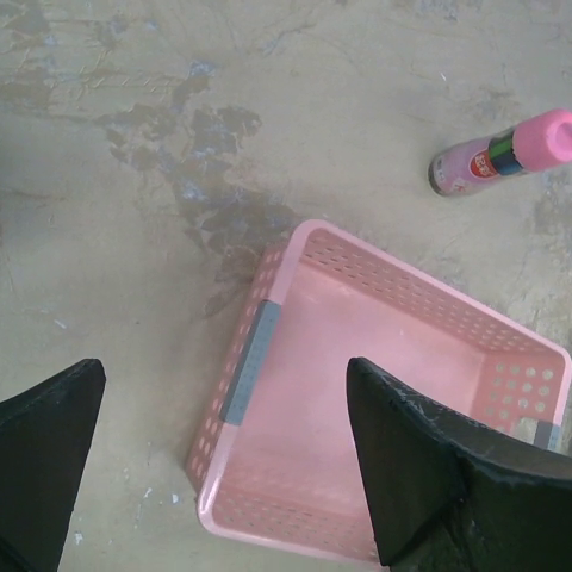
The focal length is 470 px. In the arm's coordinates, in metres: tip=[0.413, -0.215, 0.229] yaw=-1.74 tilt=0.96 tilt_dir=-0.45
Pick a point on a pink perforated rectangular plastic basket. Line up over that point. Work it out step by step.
Pink perforated rectangular plastic basket: pixel (273, 470)
Where the gripper would land: (129, 343)
Gap right in the picture ≈ 0.120 m
Gap up in the picture ≈ -0.106 m
Picture right, in the arm's axes = (cos(yaw), sin(yaw)) = (cos(-1.74), sin(-1.74)) = (-0.168, -0.986)
Picture up, in the arm's axes = (-sin(yaw), cos(yaw)) = (0.986, -0.168)
Move = gap right * picture right + gap up * picture up = 0.120 * (-0.168, -0.986) + (-0.106) * (0.986, -0.168) = (-0.125, -0.101) m
Target = tip + move = (0.413, -0.215) + (-0.125, -0.101) = (0.288, -0.316) m
Length of the move = sqrt((-0.125)^2 + (-0.101)^2) = 0.161 m
Lined up to begin with (within 0.02 m)? 0.161 >= 0.02, so no
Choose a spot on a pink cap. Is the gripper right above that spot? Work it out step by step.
Pink cap: pixel (554, 137)
Where the gripper would land: (129, 343)
Gap right in the picture ≈ 0.290 m
Gap up in the picture ≈ 0.154 m
Picture right, in the arm's axes = (cos(yaw), sin(yaw)) = (cos(-1.74), sin(-1.74)) = (-0.168, -0.986)
Picture up, in the arm's axes = (-sin(yaw), cos(yaw)) = (0.986, -0.168)
Move = gap right * picture right + gap up * picture up = 0.290 * (-0.168, -0.986) + 0.154 * (0.986, -0.168) = (0.103, -0.312) m
Target = tip + move = (0.413, -0.215) + (0.103, -0.312) = (0.516, -0.527) m
Length of the move = sqrt(0.103^2 + (-0.312)^2) = 0.329 m
Lined up (within 0.02 m)? 0.329 >= 0.02, so no
